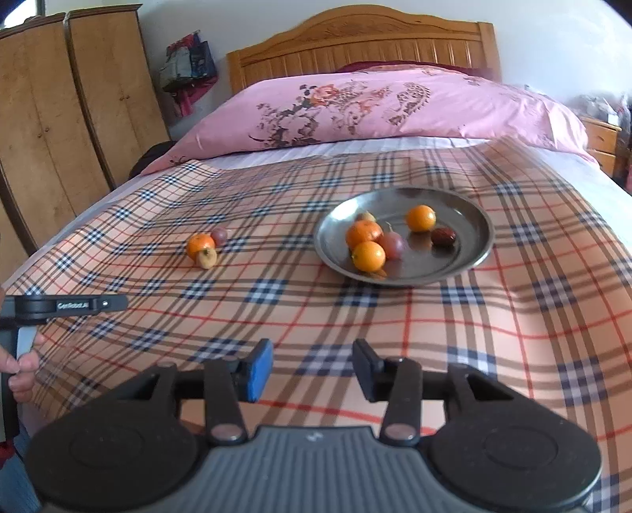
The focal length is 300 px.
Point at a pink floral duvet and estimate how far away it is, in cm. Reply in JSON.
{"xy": [355, 106], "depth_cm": 79.6}
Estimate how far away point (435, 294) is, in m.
0.258
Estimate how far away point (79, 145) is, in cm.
138.4
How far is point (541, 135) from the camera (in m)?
0.662
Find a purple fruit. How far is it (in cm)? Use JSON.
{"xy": [392, 245], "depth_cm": 30.7}
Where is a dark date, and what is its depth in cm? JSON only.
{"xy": [443, 236], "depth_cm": 31.0}
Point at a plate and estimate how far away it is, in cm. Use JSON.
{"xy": [469, 260], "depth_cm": 26.9}
